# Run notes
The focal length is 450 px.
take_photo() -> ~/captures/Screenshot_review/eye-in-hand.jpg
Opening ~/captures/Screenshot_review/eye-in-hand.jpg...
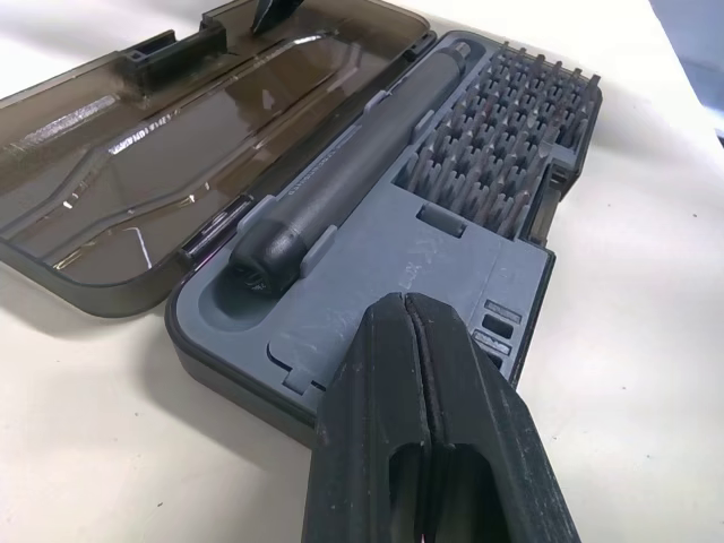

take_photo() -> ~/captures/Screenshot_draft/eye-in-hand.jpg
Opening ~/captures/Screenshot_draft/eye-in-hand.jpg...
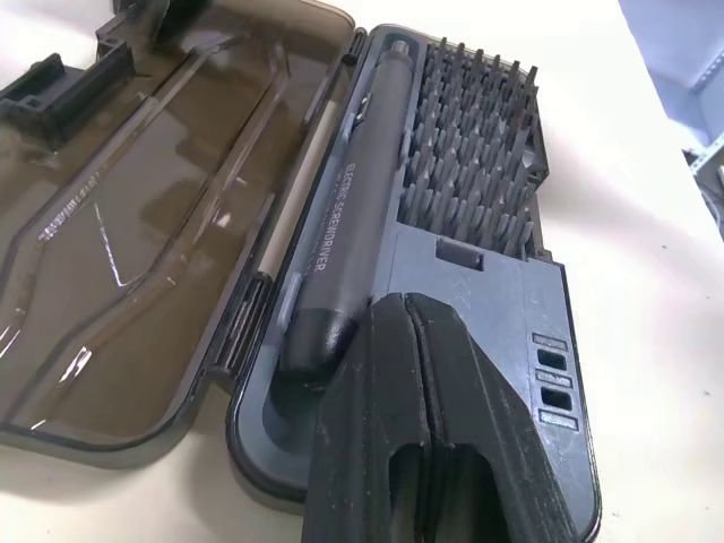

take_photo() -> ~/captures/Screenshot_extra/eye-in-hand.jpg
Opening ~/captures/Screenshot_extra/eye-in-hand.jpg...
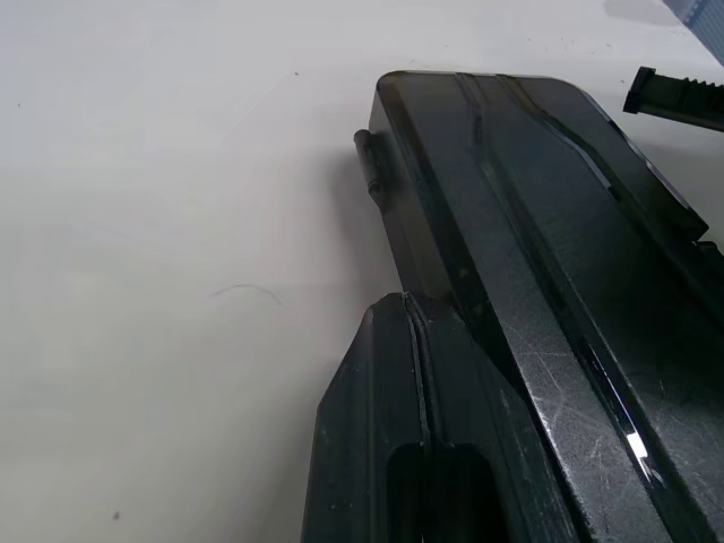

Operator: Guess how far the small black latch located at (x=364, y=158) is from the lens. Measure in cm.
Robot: Depth: 13.5 cm.
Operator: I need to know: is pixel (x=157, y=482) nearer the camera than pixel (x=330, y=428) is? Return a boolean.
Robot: False
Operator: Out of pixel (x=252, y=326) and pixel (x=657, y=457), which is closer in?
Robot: Closer: pixel (x=657, y=457)
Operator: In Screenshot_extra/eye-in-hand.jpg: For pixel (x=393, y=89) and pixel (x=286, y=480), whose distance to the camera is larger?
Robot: Looks like pixel (x=393, y=89).
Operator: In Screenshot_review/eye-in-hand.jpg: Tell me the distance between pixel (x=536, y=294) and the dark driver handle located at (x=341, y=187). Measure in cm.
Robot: Looks like 5.8 cm.
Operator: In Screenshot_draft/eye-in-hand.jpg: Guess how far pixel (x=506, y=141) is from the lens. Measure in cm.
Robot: 13.7 cm, roughly.
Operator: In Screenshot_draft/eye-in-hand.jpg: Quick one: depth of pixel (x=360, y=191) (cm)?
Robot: 11.8 cm.
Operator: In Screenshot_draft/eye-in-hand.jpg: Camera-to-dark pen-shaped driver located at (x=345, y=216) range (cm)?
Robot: It's 11.2 cm away.
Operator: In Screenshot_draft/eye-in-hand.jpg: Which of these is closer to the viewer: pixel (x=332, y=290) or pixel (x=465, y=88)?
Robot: Pixel (x=332, y=290) is closer to the camera.
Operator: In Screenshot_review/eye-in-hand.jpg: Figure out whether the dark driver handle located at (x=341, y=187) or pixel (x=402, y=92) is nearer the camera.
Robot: The dark driver handle located at (x=341, y=187) is nearer the lens.
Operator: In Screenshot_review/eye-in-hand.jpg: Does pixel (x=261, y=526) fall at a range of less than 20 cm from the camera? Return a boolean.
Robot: True
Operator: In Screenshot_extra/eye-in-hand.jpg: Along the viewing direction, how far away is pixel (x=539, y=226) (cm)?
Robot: Close to 10.5 cm.
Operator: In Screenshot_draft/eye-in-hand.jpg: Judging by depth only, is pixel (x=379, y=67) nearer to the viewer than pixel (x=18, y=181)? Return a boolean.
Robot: False
